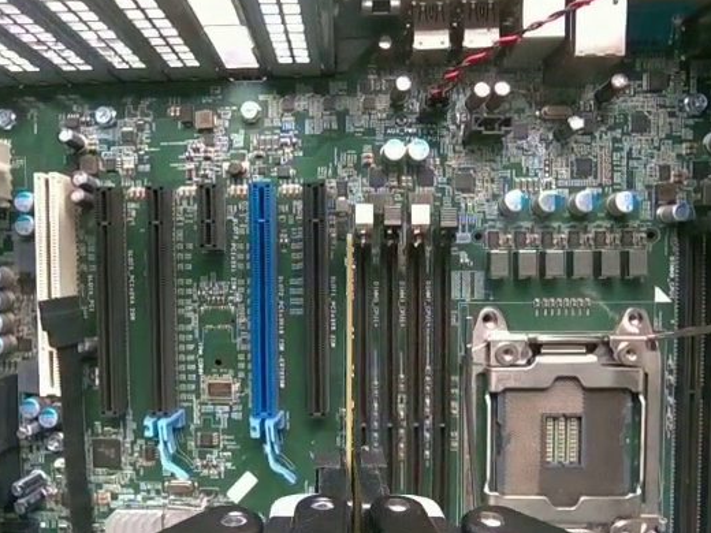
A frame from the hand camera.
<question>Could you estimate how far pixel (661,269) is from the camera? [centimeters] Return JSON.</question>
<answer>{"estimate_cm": 21.5}</answer>
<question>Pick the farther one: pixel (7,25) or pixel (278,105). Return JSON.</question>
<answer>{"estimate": "pixel (278,105)"}</answer>
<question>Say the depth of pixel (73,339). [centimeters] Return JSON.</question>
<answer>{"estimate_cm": 19.2}</answer>
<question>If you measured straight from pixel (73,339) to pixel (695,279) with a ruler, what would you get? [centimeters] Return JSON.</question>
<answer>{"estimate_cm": 23.6}</answer>
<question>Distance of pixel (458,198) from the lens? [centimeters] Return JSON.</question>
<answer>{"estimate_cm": 21.4}</answer>
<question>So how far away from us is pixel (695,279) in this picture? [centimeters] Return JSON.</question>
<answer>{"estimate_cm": 21.2}</answer>
